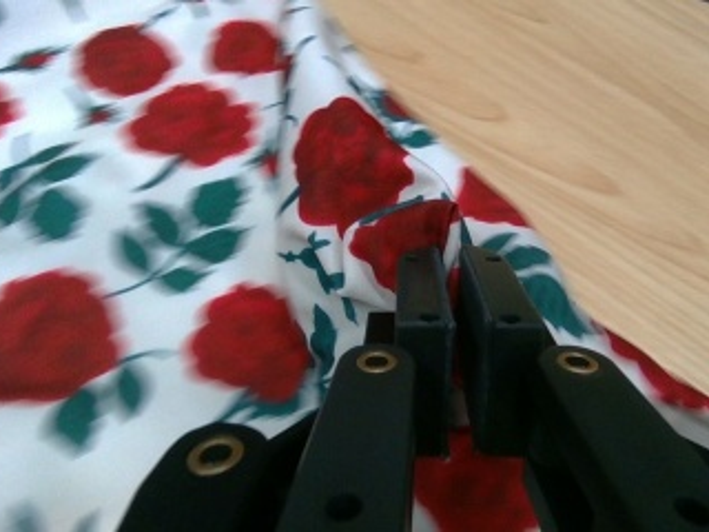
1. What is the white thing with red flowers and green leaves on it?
It is a piece of floral fabric.
2. Is distance camera to the surface at x=406, y=69 smaller than 0.45 m?
Yep.
3. which one closer to camera, the cloth at x=220, y=134 or the surface at x=7, y=247?
For the cloth at x=220, y=134 versus the surface at x=7, y=247, closer to the camera is the surface at x=7, y=247.
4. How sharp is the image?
Soft and somewhat blurry
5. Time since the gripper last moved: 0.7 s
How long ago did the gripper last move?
The gripper last moved 0.7 s ago.
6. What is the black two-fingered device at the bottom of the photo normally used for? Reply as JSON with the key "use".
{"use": "gripping and holding objects"}
7. Using depth, how far is the cloth at x=220, y=134 from the surface at x=668, y=52?
Measured in 3D, the distance from the cloth at x=220, y=134 to the surface at x=668, y=52 is 0.199 m.
